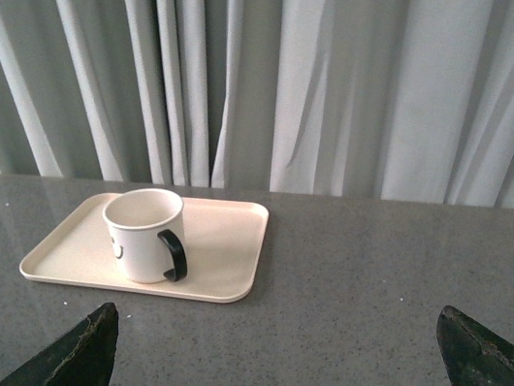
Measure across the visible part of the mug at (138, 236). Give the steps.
Real size ≈ 8.2 cm
Edge pixels: (111, 238), (184, 233)
Apparent size = √((184 - 111)² + (238 - 233)²) = 73 px
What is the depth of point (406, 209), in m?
0.631
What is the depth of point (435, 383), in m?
0.350
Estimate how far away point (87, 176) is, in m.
0.769
